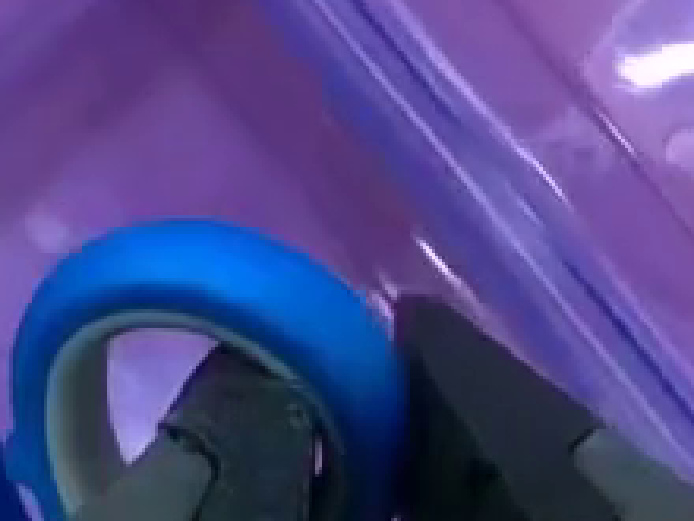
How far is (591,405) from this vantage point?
6.94 inches

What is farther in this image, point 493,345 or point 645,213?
point 645,213

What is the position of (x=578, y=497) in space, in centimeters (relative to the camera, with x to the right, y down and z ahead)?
(1.5, 1.5, 6.8)

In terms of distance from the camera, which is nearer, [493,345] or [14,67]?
[493,345]

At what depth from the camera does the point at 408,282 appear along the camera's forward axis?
0.589 ft

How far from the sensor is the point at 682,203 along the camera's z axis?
0.173 m

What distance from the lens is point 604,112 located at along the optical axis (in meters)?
0.172

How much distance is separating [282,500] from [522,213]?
0.112 metres

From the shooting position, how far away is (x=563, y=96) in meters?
0.172

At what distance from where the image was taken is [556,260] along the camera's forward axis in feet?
0.562

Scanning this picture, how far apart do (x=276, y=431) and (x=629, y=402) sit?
112 millimetres

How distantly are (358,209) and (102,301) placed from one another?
88 mm

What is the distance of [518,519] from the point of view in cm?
6.9

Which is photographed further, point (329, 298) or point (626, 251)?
point (626, 251)

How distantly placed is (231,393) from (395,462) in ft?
0.058

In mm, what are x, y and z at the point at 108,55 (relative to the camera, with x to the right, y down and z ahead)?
(-42, -36, 173)

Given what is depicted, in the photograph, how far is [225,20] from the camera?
0.555 feet

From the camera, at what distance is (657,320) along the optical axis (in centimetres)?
17.2

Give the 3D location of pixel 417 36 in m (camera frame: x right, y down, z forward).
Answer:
(0.011, -0.036, 0.164)

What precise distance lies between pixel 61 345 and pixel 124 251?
0.013 metres
